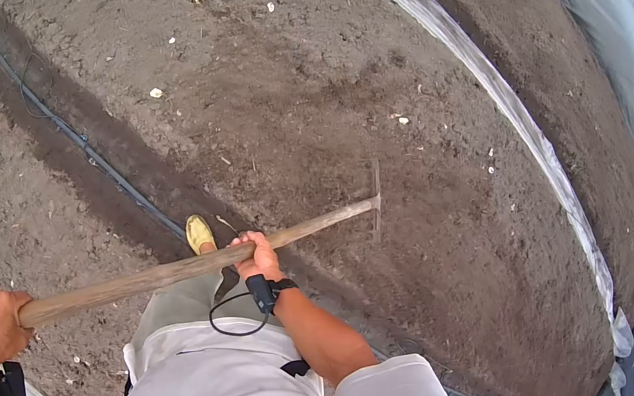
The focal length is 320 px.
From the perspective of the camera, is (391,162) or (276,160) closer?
(276,160)

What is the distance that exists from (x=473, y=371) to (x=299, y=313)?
1.823m

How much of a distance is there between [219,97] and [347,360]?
97.4 centimetres

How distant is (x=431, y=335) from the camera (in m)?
1.503

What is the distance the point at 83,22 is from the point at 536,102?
8.310 ft

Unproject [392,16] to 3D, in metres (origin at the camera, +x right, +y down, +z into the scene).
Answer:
(0.372, -0.826, 1.267)

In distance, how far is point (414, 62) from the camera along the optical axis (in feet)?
4.248

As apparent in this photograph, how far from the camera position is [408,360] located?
0.364 meters

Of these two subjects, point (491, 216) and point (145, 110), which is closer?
point (145, 110)

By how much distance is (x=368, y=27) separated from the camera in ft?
4.064

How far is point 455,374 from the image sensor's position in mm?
1749

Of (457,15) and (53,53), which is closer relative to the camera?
(53,53)

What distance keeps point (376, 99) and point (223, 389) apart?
121.8cm

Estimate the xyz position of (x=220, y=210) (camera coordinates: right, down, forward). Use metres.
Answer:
(-0.384, 0.051, 1.236)

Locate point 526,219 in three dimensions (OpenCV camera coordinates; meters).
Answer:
(1.269, 0.137, 1.615)

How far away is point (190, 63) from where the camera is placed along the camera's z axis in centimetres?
104.2

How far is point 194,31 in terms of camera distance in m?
1.043

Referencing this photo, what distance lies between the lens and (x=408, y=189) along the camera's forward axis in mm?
1354

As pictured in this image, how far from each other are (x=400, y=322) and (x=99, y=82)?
1695 millimetres

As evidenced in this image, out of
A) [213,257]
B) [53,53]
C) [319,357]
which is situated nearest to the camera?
[319,357]

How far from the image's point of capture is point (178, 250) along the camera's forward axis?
3.947 ft

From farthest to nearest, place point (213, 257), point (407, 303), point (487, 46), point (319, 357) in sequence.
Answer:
1. point (487, 46)
2. point (407, 303)
3. point (213, 257)
4. point (319, 357)

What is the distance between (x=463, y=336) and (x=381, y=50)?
5.078ft
